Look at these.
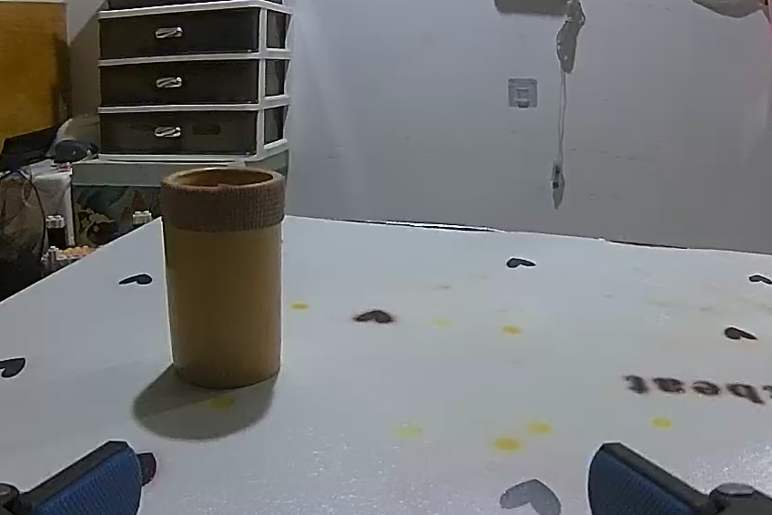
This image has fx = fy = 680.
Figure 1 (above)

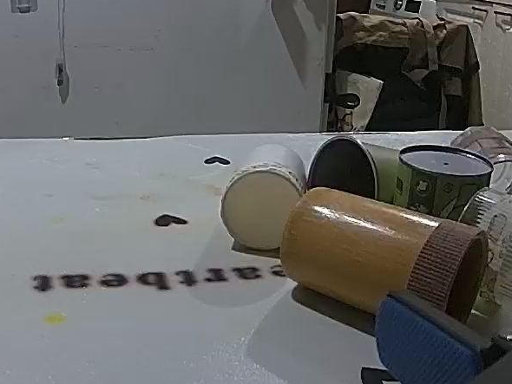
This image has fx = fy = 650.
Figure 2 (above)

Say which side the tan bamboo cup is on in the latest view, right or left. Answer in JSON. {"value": "right"}
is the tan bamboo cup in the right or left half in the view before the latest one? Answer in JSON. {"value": "left"}
